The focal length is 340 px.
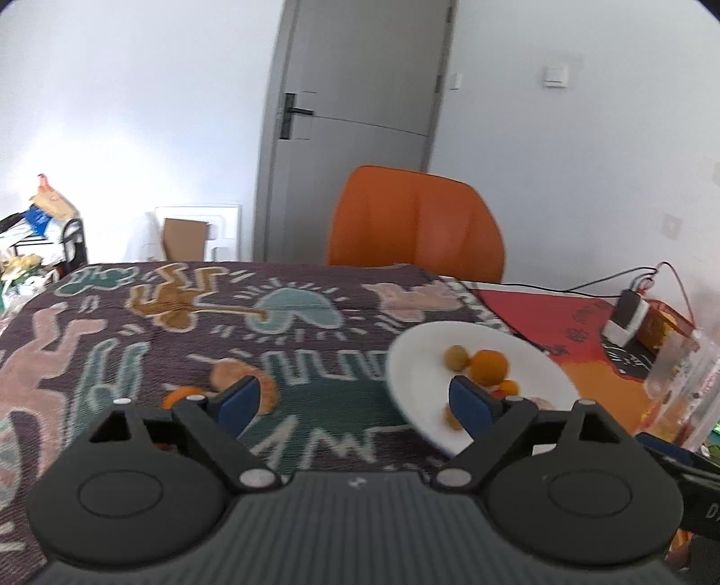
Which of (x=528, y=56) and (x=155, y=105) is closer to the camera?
(x=528, y=56)

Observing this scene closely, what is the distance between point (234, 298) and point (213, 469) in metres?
0.363

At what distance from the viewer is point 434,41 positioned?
1.353 meters

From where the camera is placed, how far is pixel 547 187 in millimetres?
931

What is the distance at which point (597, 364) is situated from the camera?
0.422 m

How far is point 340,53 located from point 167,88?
864mm

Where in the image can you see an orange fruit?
(180, 396)

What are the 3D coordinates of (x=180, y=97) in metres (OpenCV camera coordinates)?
(-0.842, -0.972, 1.220)

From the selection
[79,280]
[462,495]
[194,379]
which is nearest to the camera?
[462,495]

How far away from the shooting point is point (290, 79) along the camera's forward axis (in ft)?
4.331

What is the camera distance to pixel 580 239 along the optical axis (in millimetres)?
816

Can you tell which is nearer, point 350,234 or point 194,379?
point 194,379

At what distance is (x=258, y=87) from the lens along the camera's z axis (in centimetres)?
130.4

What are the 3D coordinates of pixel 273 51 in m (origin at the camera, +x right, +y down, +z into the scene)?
(-0.392, -1.179, 1.222)

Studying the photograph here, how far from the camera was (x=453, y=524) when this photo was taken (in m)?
0.046

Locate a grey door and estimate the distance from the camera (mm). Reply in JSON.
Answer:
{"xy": [356, 113], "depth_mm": 1482}

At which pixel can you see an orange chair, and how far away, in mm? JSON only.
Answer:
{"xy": [416, 225], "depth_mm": 835}

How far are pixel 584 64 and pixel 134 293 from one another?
1.281m

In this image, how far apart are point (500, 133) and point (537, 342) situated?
103.5cm

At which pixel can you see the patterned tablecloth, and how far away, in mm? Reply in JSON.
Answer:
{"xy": [113, 315], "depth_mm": 327}

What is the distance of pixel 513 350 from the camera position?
35.2cm
